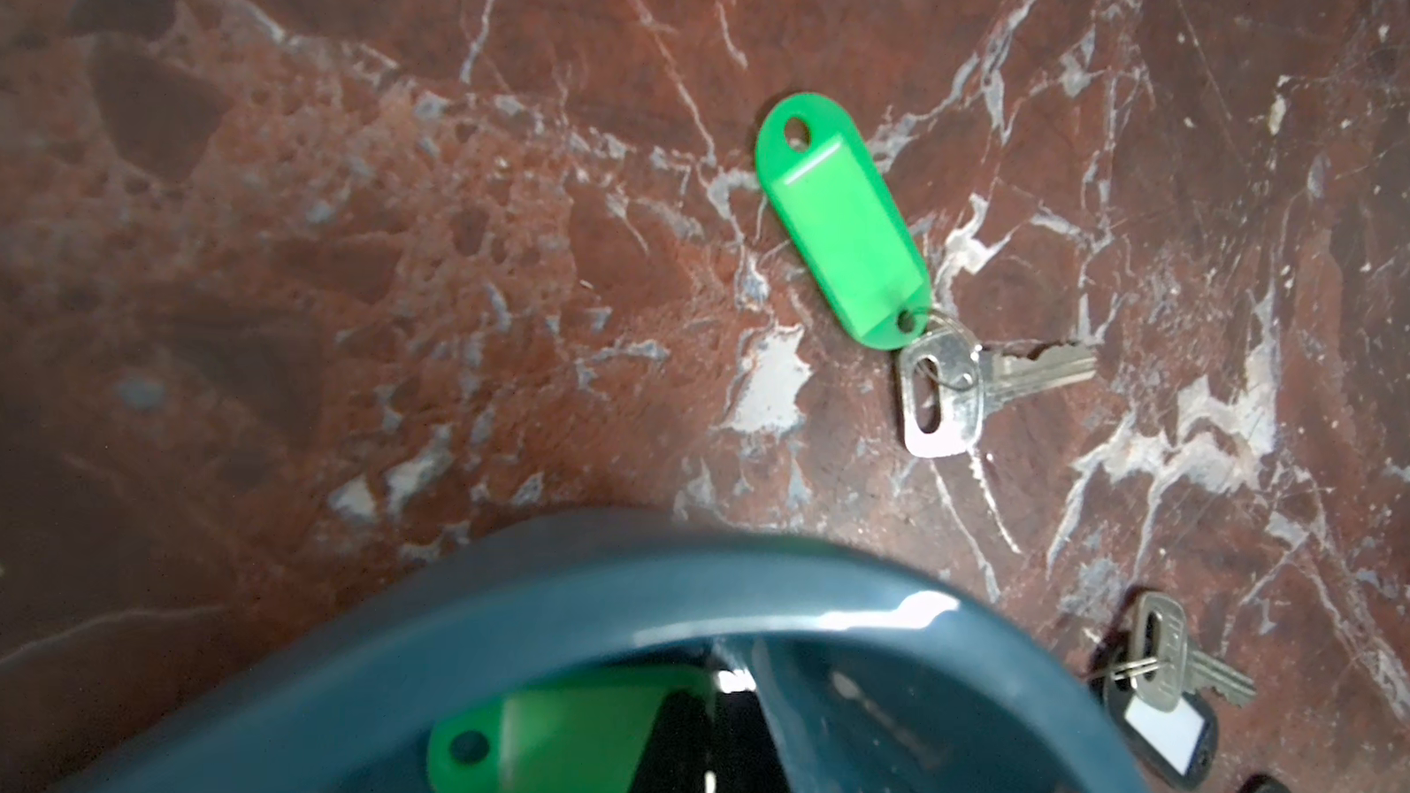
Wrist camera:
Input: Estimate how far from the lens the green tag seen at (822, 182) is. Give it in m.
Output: 0.111 m
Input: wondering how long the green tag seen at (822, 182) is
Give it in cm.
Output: 4.9 cm
